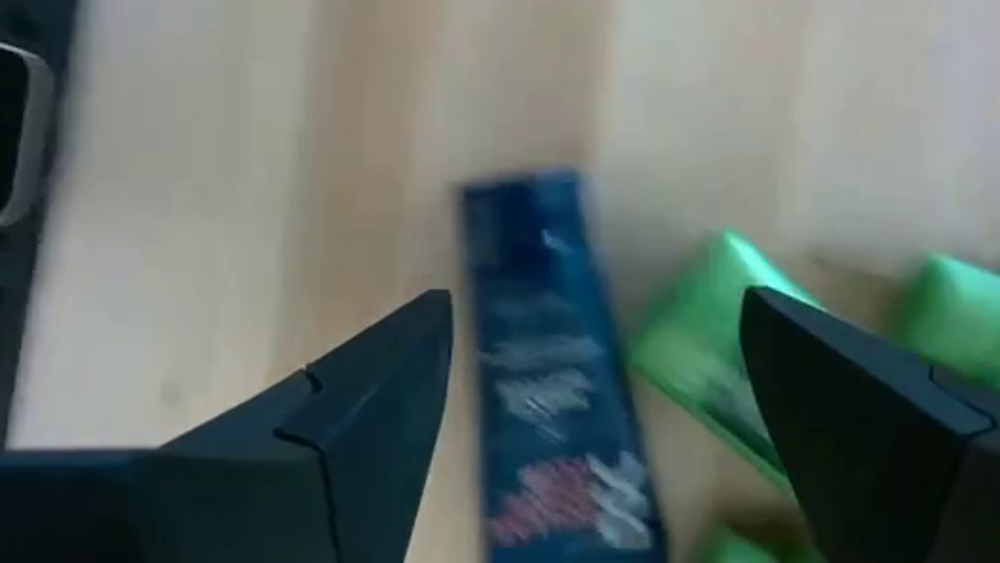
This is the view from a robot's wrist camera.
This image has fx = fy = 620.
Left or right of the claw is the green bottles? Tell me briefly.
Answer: Easy: right.
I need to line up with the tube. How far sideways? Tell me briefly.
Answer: Roughly 1.2 cm to the left for the tube.
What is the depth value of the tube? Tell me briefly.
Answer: Looks like 13.4 cm.
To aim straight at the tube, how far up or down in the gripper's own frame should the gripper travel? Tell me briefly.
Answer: 2.3 cm down.
